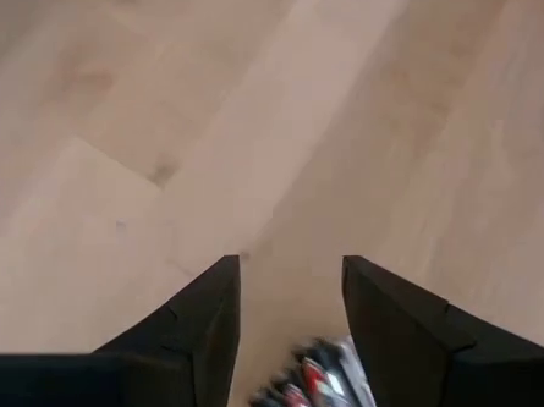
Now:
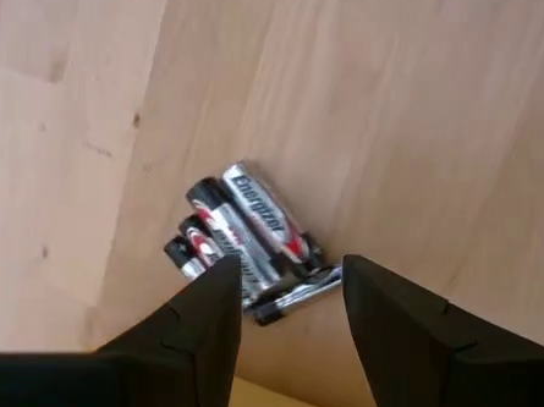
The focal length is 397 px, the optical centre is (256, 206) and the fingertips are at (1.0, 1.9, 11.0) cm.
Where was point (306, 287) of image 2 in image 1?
out of view
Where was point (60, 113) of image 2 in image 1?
[151, 218]
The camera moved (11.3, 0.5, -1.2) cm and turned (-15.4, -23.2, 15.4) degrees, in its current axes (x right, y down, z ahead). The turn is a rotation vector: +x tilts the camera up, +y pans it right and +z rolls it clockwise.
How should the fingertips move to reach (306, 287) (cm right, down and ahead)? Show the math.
In image 1: out of view, so can't triangulate
Estimated depth ~ 14.7 cm
Right of the camera = (x - centre x) * depth / focal length = (306 - 256) * 14.7 / 397 = 1.9 cm
Down from the camera = (y - centre y) * depth / focal length = (287 - 206) * 14.7 / 397 = 3.0 cm
From the fingertips = (right, down, depth) - fingertips = (1.9, 3.0, 14.7) - (1.0, 1.9, 11.0) = (0.9, 1.1, 3.7) cm
Would closing now pinch that exact spot? no
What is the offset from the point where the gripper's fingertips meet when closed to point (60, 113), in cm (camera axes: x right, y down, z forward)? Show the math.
In image 1: (151, 218)
Lens distortion: small
Without the rotation = (151, 218) rotated by (15.4, 23.2, -15.4) degrees = (305, 116)
Shift in x = 305 - 60 = 245 px
Pixels from centre = 305 - 256 = 49 px
Depth = (focal length * move right - pixels from centre * move ahead) / shift = (397 * 11.3 - 49 * (-1.2)) / 245 = (4486.1 - (-58.8)) / 245 = 4544.9 / 245 = 18.6 cm
Right of the camera = (x - centre x) * depth / focal length = (60 - 256) * 18.6 / 397 = -9.2 cm
Down from the camera = (y - centre y) * depth / focal length = (113 - 206) * 18.6 / 397 = -4.4 cm
From the fingertips = (right, down, depth) - fingertips = (-9.2, -4.4, 18.6) - (1.0, 1.9, 11.0) = (-10.2, -6.3, 7.6) cm
Would closing now pinch that exact spot? no
